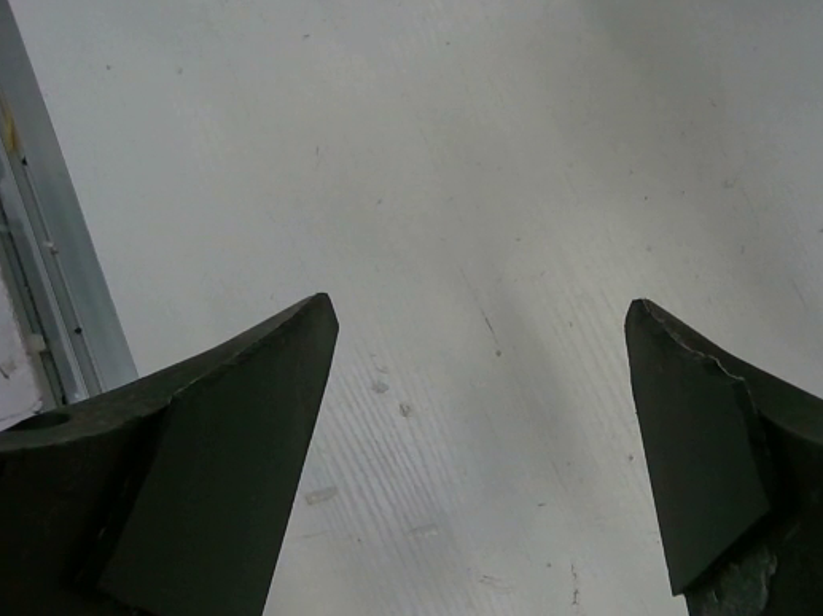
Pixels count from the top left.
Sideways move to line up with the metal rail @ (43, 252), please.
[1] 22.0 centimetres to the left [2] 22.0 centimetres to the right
[1] 22.0 centimetres to the left
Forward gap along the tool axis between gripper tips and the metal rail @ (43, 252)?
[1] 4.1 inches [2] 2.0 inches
[1] 4.1 inches
